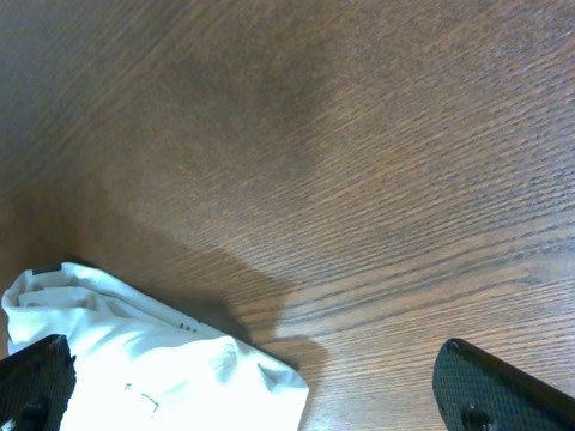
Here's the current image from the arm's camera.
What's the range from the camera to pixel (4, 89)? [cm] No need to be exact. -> around 26 centimetres
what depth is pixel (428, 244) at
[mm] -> around 183 millimetres
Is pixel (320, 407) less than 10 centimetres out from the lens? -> no
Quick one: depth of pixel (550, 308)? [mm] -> around 172 millimetres
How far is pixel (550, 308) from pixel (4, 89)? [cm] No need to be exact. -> around 35 centimetres
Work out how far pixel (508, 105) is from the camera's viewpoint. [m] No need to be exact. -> around 0.16 metres
